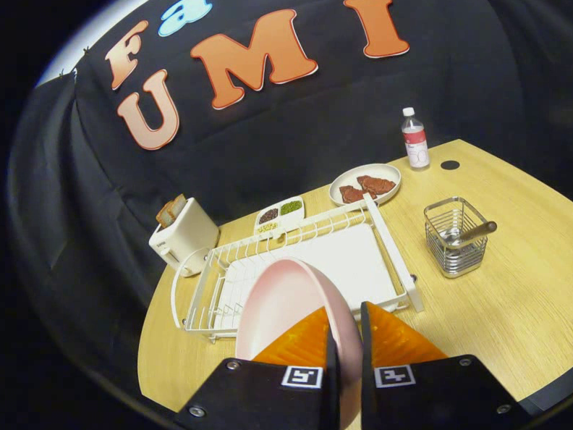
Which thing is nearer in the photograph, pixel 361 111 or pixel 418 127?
pixel 418 127

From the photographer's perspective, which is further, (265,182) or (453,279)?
(265,182)

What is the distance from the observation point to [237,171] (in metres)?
0.81

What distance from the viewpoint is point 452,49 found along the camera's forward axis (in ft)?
1.44

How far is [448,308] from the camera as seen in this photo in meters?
0.24

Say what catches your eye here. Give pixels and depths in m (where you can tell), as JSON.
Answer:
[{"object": "wooden table", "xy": [529, 292], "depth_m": 0.170}, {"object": "white dish rack", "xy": [395, 255]}, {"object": "bottle", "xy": [414, 140], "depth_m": 0.501}, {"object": "pink plate", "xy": [290, 306], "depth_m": 0.214}]

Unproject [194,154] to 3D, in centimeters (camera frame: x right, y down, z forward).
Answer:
(-33.8, -23.6, 77.9)

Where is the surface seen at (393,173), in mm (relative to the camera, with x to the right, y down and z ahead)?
(282, -128, 574)

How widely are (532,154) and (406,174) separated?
23.12 inches

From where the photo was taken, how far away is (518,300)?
0.17 metres

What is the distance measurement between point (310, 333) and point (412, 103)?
0.78 metres

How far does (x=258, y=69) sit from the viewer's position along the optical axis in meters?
0.58

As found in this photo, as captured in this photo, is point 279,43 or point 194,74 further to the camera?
point 194,74

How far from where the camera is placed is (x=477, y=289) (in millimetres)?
233

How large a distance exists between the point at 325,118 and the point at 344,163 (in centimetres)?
18.6

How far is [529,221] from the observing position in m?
0.25

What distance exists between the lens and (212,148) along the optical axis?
29.86 inches

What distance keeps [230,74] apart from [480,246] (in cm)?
78.8
